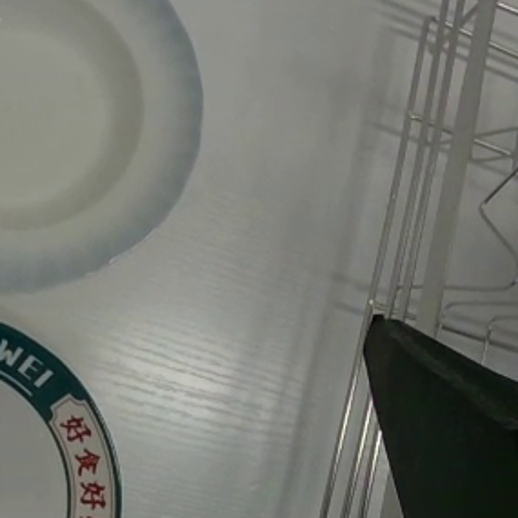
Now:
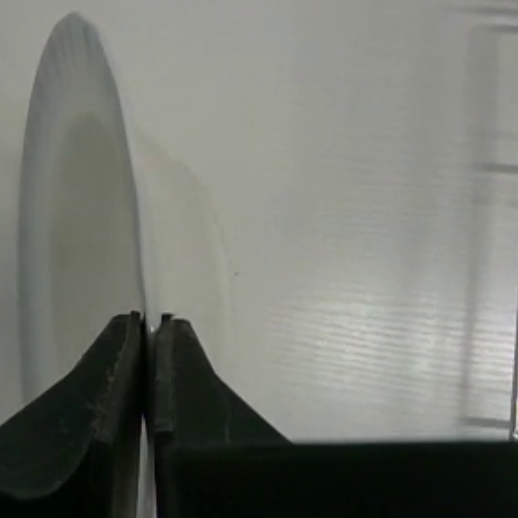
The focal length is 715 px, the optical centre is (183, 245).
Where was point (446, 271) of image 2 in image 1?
[336, 193]
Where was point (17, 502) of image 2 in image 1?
on the gripper
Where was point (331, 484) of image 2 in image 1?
on the gripper
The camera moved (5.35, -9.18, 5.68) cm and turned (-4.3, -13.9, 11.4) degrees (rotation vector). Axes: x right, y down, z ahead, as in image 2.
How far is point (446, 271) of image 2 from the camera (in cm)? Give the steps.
Match in image 1: (336, 193)
Lens distortion: small
With the camera's turn undone = (336, 193) rotated by (4.3, 13.9, -11.4) degrees = (512, 81)
Parallax in y = 81 - 271 = -190 px
Pixels from centre = 81 - 245 = -164 px
Depth = (focal length · move down - pixels from centre · move ahead) / parallax = (715 · (-9.18) - (-164) · 5.68) / (-190) = (-6563.7 - (-931.52)) / (-190) = -5632.18 / (-190) = 29.6 cm
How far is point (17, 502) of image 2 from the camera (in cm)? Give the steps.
Match in image 1: it moves with the camera, so can't triangulate
Depth by eye ≈ 4.3 cm
